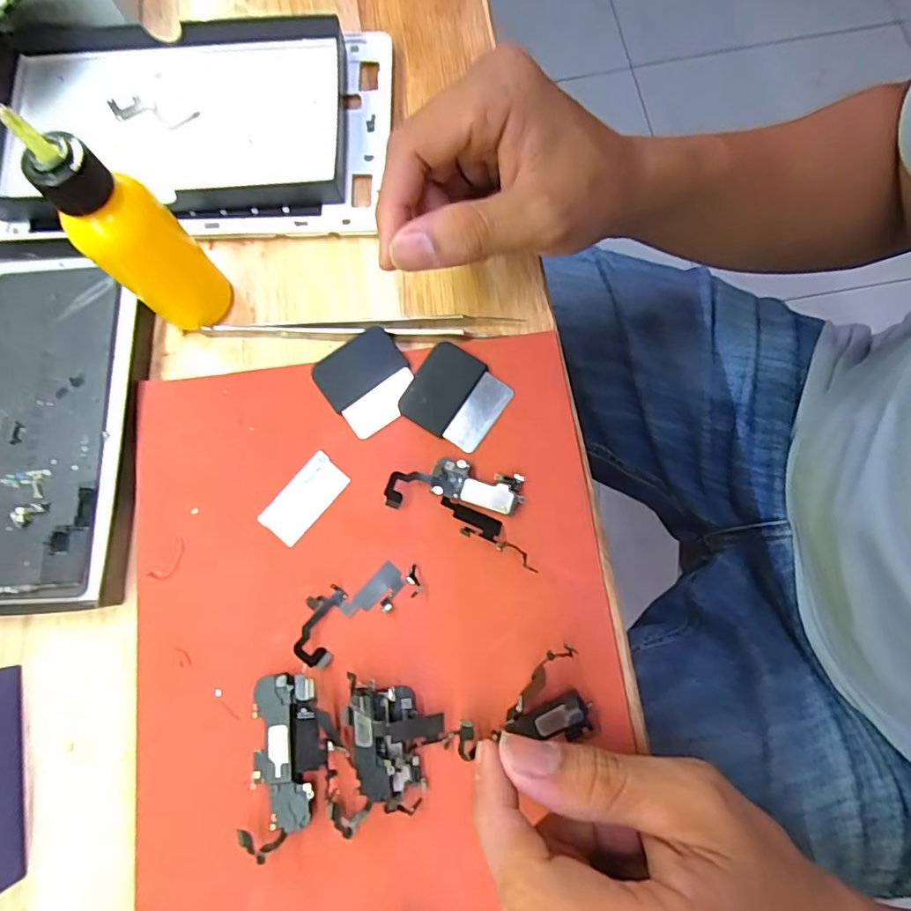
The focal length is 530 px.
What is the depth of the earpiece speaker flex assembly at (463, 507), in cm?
22.4
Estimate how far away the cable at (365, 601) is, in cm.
21.6
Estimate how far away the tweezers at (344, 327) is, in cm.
24.6
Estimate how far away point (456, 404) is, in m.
0.23
